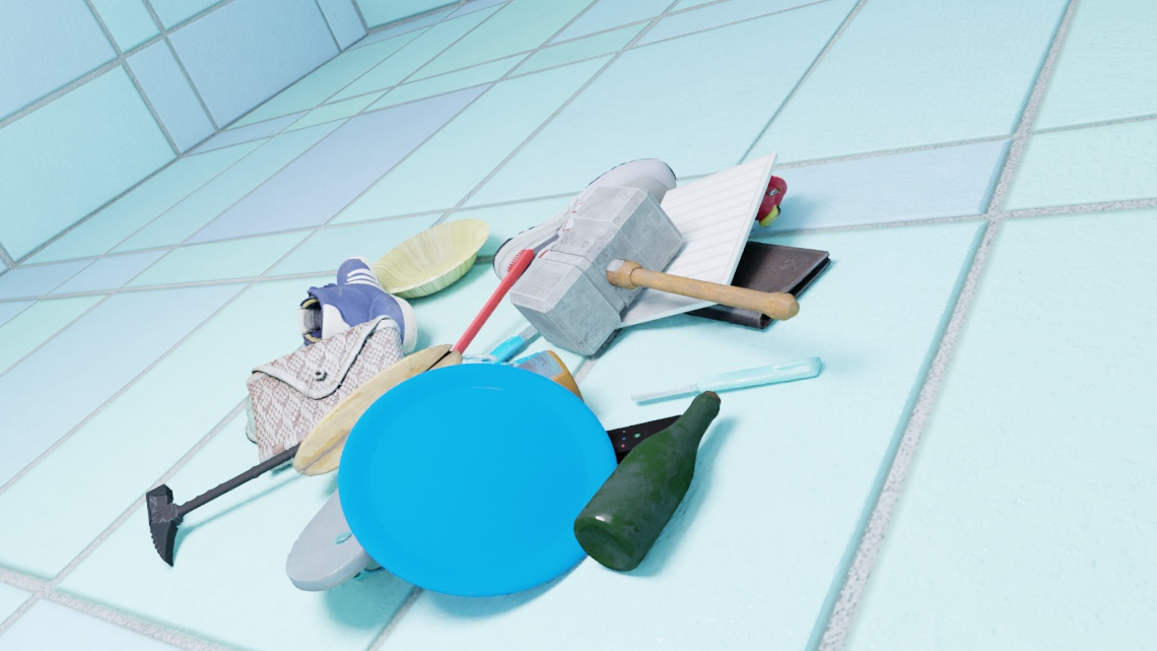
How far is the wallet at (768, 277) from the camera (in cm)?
90.5
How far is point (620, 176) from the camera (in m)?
1.022
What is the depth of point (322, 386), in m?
0.983
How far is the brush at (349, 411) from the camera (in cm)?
91.5
